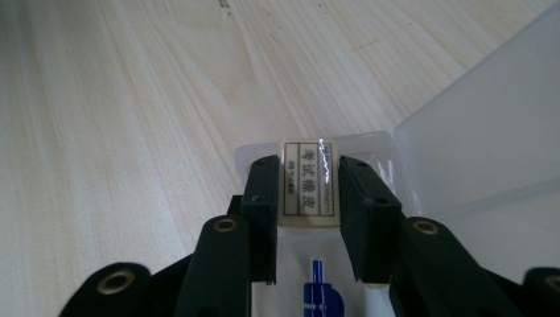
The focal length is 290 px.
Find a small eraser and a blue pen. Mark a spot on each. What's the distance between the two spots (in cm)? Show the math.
Small eraser: at (308, 186), depth: about 8.9 cm
Blue pen: at (324, 301), depth: about 11.4 cm
Gap in the image plane: about 4.9 cm
Depth gap = 11.4 - 8.9 = 2.5 cm
Distance = sqrt(gap in the image plane^2 + depth gap^2) = sqrt(4.9^2 + 2.5^2) = 5.5 cm
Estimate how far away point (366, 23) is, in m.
0.181
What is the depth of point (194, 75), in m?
0.169
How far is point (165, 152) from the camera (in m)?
0.151
